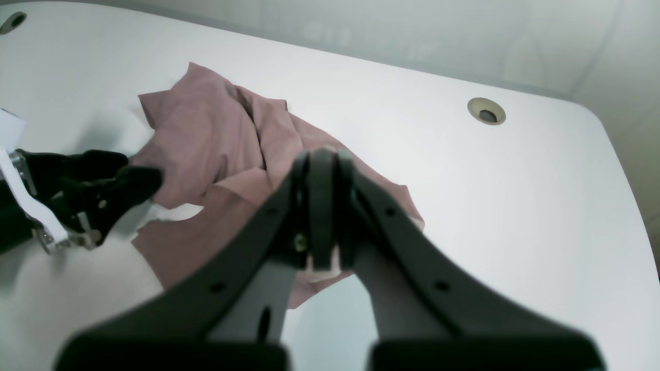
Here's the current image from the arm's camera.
Input: Guess how far the t-shirt @ (x=206, y=134) is from the lens.
Output: 333 millimetres
Input: Guess how far the surface at (x=518, y=312) is from the lens.
Output: 50 millimetres
Input: Guess how far the surface at (x=121, y=134) is from the lens.
Output: 380 millimetres
Input: Guess how far the surface at (x=595, y=255) is from the lens.
Output: 375 millimetres
